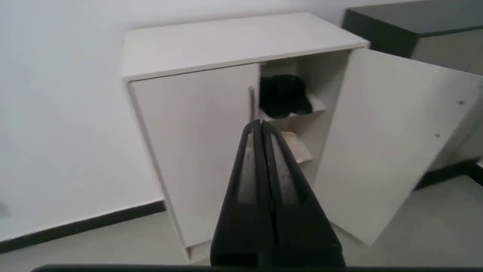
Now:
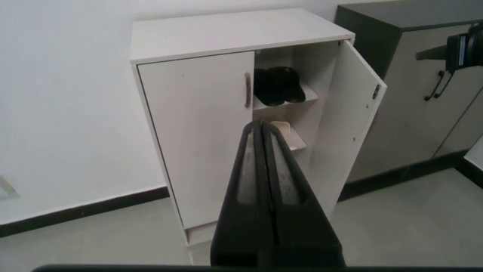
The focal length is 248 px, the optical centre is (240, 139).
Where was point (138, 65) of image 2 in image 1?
[131, 82]
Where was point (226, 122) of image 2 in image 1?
[228, 138]
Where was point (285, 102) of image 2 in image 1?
[291, 114]
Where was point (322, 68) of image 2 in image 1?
[331, 77]
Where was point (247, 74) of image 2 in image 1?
[251, 88]
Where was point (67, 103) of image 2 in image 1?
[60, 116]
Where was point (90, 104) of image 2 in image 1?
[85, 117]
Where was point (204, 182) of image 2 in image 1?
[205, 200]
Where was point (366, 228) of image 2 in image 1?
[376, 241]
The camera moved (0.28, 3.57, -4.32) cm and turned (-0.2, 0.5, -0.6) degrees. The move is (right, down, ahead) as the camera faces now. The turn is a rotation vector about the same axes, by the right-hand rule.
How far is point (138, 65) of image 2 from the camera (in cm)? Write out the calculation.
In image 1: (131, 82)
Lens distortion: small
Without the rotation = (131, 82) rotated by (0.2, -0.5, 0.6) degrees = (129, 80)
Shift in y = 80 - 65 = 15 px
Pixels from centre = 80 - 139 = -59 px
Depth = (focal length · move down - pixels from centre · move ahead) / shift = (248 · 3.57 - (-59) · (-4.32)) / 15 = (885.36 - 254.88) / 15 = 630.48 / 15 = 42.0 cm
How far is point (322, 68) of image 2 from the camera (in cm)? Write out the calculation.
In image 1: (331, 77)
Lens distortion: small
Without the rotation = (331, 77) rotated by (0.2, -0.5, 0.6) degrees = (329, 77)
Shift in y = 77 - 68 = 9 px, too small to triangulate
Depth ≈ 66.0 cm
